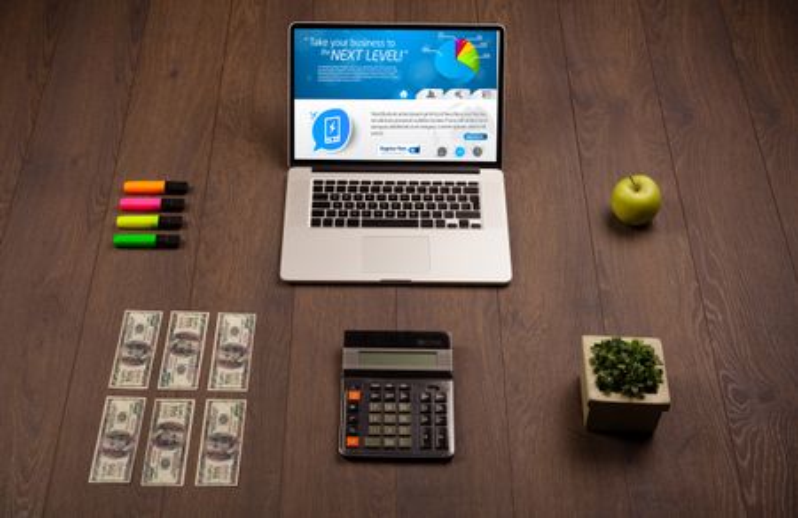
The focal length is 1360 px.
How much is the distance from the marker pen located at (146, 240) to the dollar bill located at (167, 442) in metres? About 0.37 m.
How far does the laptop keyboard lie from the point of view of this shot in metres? About 2.22 m.
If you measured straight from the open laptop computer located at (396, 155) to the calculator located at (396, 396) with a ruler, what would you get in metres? About 0.45 m.
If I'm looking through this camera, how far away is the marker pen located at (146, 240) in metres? About 2.19 m.
